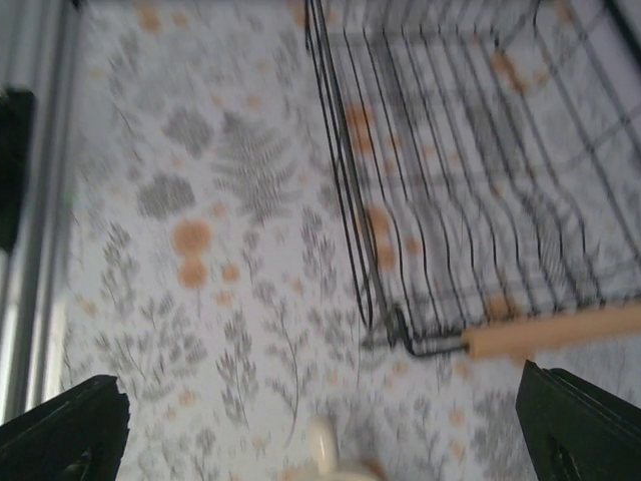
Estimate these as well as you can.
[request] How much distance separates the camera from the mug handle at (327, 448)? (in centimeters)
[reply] 38.2
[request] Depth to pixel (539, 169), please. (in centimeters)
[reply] 53.5
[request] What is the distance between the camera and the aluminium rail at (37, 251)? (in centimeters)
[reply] 43.5
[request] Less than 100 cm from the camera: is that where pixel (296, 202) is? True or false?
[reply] True.
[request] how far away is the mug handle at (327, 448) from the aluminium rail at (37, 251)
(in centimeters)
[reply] 34.6
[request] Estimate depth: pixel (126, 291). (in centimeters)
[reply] 42.7
